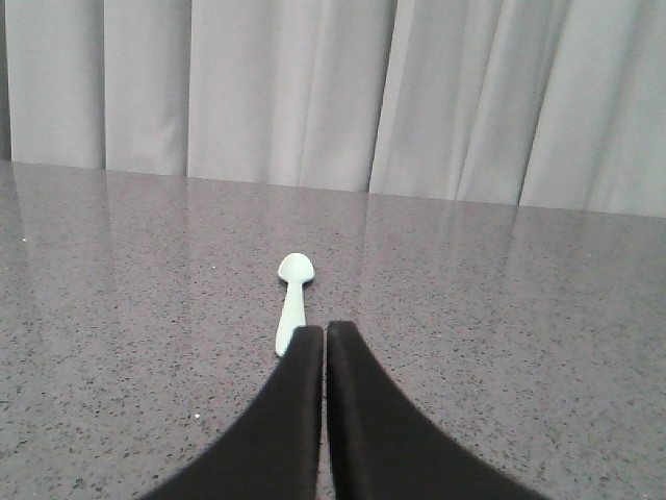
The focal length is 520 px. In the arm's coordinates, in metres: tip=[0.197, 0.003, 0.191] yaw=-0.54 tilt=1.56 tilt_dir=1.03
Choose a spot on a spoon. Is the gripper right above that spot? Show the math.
Spoon: at (297, 271)
Spot straight below the gripper: below the image
Gap right in the image ~ 0.002 m
Gap up in the image ~ 0.309 m
Image right, in the arm's axes = (cos(yaw), sin(yaw)) = (cos(-0.54), sin(-0.54)) = (0.858, -0.514)
Image up, in the arm's axes = (-sin(yaw), cos(yaw)) = (0.514, 0.858)
Move = gap right * image right + gap up * image up = 0.002 * (0.858, -0.514) + 0.309 * (0.514, 0.858) = (0.161, 0.264) m
New position = tip + move = (0.197, 0.003) + (0.161, 0.264) = (0.358, 0.267) m
Length of the move = sqrt(0.161**2 + 0.264**2) = 0.309 m
Lined up (within 0.02 m)? 0.309 >= 0.02, so no
